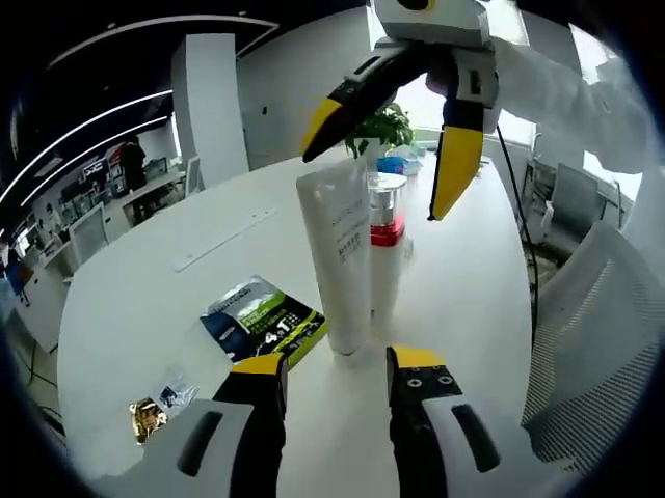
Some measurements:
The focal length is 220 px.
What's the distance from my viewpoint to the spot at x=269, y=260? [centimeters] Approx. 37.1 centimeters
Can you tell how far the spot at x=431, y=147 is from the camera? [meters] Approx. 1.354 meters
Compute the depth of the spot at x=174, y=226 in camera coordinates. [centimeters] Approx. 55.9 centimeters
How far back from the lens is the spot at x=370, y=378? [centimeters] Approx. 19.1 centimeters
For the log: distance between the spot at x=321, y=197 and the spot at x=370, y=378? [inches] Approx. 7.1 inches
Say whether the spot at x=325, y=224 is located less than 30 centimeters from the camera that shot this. Yes
